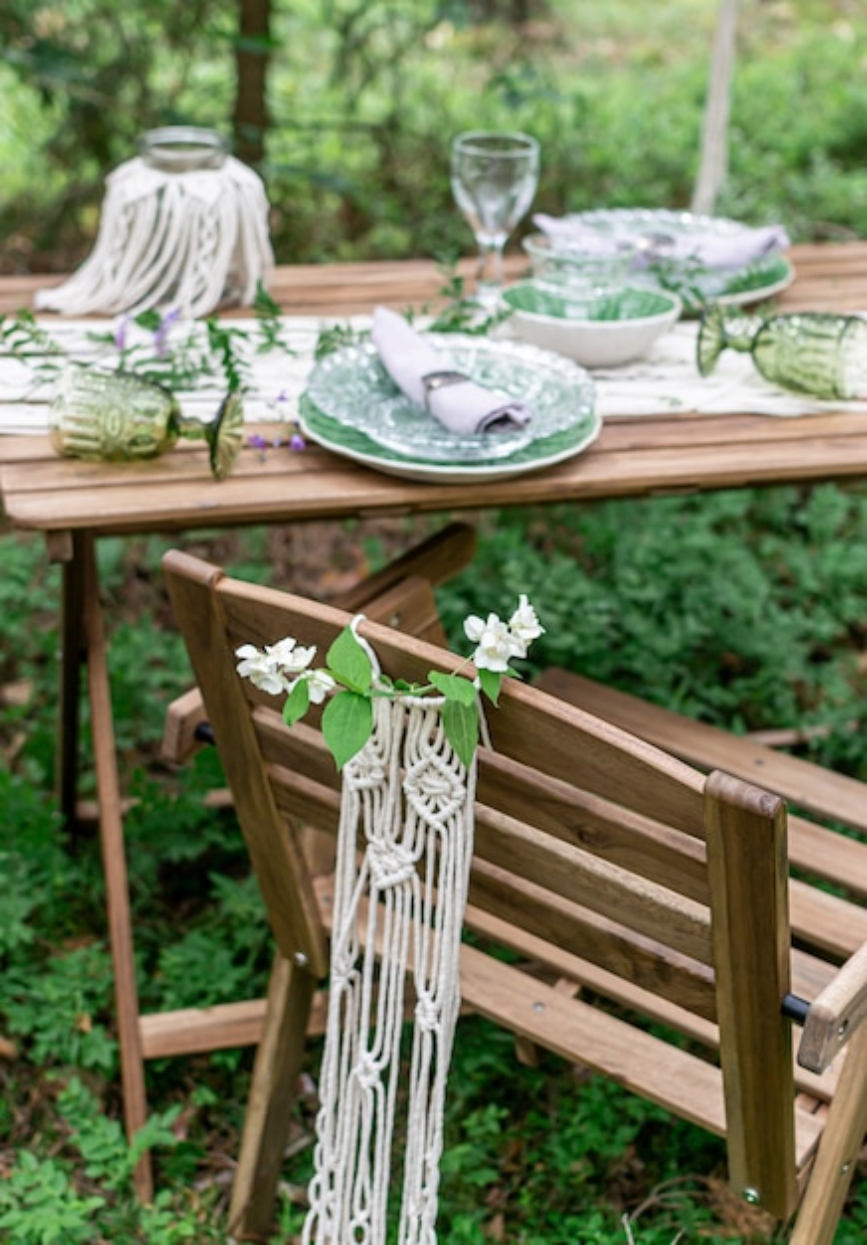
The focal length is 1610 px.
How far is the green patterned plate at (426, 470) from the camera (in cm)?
194.3
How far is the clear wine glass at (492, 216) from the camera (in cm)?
235.5
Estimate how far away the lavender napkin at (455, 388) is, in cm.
200.8
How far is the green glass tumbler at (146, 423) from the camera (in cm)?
193.3
